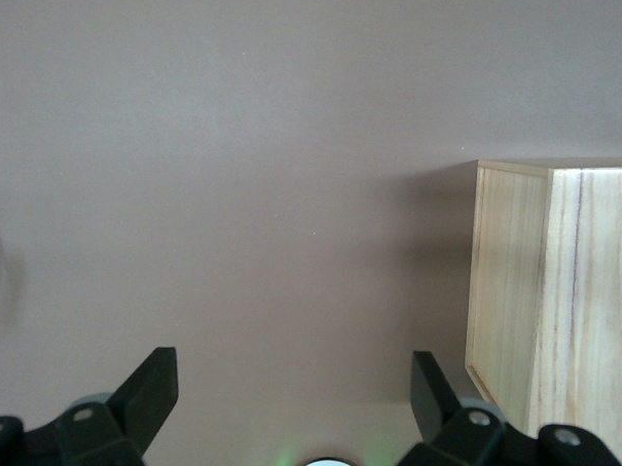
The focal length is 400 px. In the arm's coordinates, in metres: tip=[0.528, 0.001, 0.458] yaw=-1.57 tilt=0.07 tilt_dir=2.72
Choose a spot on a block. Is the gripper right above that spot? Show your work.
Block: at (555, 352)
Where the gripper would land: (322, 216)
Gap right in the image ≈ 0.256 m
Gap up in the image ≈ -0.124 m
Image right, in the arm's axes = (cos(yaw), sin(yaw)) = (cos(-1.57), sin(-1.57)) = (0.001, -1.000)
Image up, in the arm's axes = (-sin(yaw), cos(yaw)) = (1.000, 0.001)
Move = gap right · image right + gap up · image up = 0.256 · (0.001, -1.000) + (-0.124) · (1.000, 0.001) = (-0.124, -0.256) m
New position = tip + move = (0.528, 0.001) + (-0.124, -0.256) = (0.404, -0.255) m
Distance to move = √((-0.124)² + (-0.256)²) = 0.284 m
Lined up (within 0.02 m)? 0.284 ≥ 0.02, so no
